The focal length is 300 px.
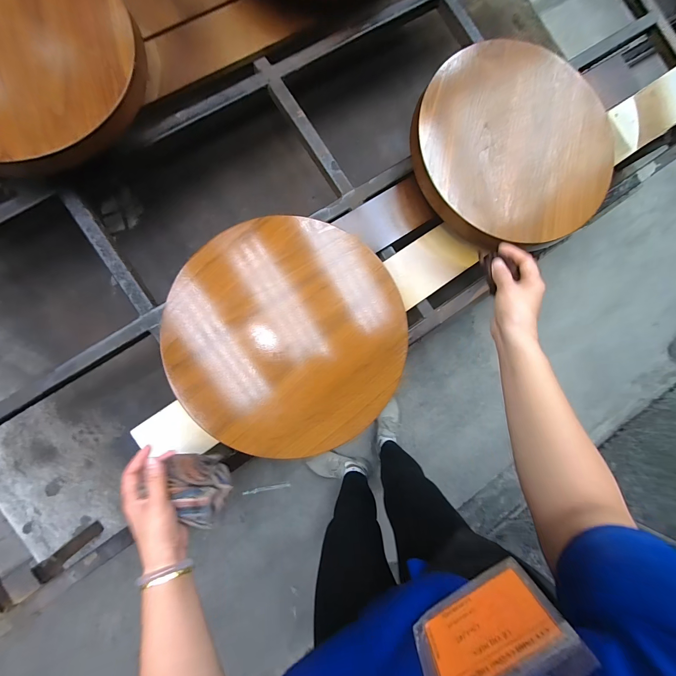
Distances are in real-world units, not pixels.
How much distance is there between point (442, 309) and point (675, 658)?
55.7 centimetres

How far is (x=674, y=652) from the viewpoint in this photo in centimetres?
16.5

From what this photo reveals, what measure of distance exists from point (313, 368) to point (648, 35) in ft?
4.075

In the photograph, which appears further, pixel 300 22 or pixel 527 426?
pixel 300 22

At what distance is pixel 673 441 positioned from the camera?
103.2 centimetres

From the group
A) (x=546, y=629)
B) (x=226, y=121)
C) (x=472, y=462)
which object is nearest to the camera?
(x=546, y=629)

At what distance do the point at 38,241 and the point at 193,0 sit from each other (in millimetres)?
634

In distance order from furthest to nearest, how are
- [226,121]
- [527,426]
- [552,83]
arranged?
[226,121] → [552,83] → [527,426]

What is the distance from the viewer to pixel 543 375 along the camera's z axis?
0.390 m

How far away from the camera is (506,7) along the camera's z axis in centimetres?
97.5

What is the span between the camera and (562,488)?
354 millimetres

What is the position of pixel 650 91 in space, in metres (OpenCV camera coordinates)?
(0.761, -0.599, 0.736)

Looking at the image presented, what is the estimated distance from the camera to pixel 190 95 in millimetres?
633

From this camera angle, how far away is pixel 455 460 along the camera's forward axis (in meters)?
1.285

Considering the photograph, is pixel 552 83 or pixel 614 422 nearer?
pixel 552 83

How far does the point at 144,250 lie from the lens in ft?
2.644

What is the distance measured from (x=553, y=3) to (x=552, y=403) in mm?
2235

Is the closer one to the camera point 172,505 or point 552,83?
point 172,505

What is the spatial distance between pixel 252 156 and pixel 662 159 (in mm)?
1081

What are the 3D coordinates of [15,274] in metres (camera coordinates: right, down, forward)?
(-0.792, -0.156, 0.744)

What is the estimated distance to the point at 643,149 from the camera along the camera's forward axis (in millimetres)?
914

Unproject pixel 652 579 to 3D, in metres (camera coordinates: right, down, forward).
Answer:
(0.229, 0.175, 0.220)

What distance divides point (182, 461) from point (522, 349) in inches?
20.19
